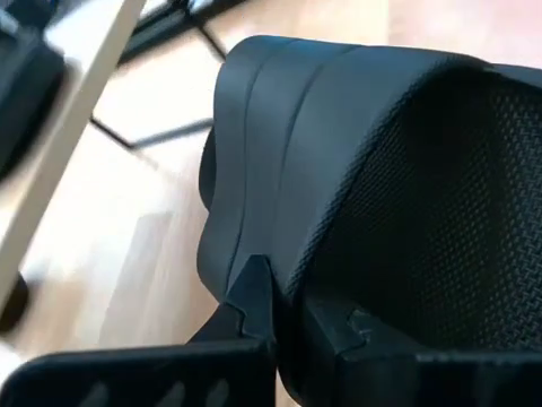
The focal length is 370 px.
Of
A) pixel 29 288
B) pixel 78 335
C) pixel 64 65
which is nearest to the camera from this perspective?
pixel 64 65

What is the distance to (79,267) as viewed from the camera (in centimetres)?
37.8

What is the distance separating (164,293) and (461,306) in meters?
0.23

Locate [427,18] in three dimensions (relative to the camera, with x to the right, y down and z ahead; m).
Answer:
(0.113, -0.135, 0.274)

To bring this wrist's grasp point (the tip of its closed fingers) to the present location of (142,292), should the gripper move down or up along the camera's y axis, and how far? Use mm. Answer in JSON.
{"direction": "down", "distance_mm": 55}

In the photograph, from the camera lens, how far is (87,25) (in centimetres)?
24.7

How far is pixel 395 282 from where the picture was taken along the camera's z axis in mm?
128

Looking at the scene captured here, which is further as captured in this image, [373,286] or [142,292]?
[142,292]

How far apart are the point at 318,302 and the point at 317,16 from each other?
0.34 m

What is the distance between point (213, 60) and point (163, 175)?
15.4 centimetres

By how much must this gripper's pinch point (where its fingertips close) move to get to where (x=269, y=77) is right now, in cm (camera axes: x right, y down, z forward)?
(-0.3, -6.0, 0.5)

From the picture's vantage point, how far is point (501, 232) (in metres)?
0.12

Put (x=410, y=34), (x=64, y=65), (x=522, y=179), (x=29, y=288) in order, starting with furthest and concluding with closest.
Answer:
(x=29, y=288) → (x=410, y=34) → (x=64, y=65) → (x=522, y=179)

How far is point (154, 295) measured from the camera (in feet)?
0.97

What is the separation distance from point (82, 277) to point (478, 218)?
365 millimetres

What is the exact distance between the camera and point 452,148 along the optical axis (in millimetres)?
123

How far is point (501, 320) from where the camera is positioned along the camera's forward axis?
0.11 m

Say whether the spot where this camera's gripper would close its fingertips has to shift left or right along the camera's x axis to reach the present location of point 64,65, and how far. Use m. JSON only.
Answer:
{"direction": "left", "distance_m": 0.134}

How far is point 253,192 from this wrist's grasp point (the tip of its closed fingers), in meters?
0.03

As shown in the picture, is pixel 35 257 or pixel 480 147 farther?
pixel 35 257

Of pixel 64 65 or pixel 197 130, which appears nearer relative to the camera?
pixel 64 65

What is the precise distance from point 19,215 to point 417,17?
0.967ft

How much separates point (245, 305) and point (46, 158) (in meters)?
0.16

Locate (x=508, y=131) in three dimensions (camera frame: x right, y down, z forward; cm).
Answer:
(7.1, -2.2, 11.4)

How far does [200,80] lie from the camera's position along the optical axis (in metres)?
0.42

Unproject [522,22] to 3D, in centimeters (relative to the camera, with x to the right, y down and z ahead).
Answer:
(15.2, -11.0, 23.2)

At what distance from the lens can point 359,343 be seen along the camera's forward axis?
0.06 meters
